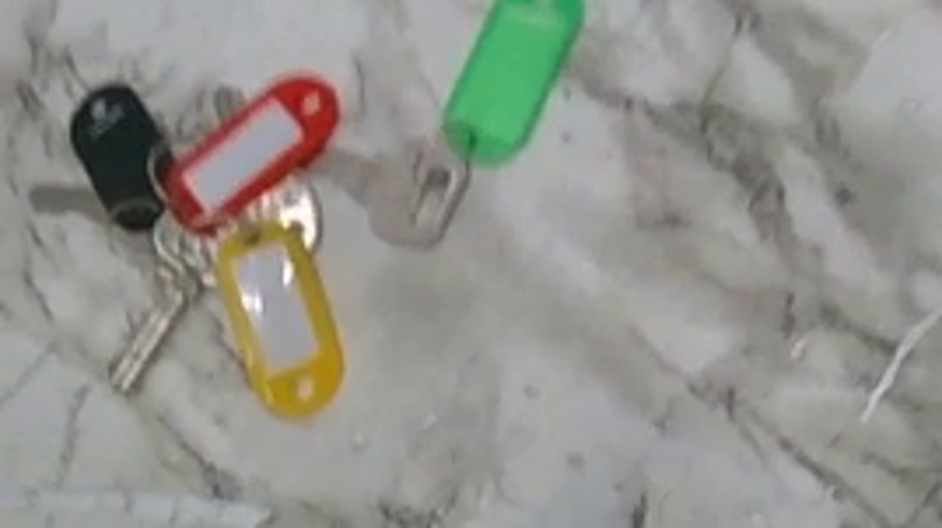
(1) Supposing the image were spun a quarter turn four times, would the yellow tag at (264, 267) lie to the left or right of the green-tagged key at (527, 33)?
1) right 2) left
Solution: 2
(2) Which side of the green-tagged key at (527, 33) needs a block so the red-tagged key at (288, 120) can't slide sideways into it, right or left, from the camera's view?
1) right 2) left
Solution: 2
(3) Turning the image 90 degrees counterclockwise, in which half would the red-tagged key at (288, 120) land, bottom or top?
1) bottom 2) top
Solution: 1
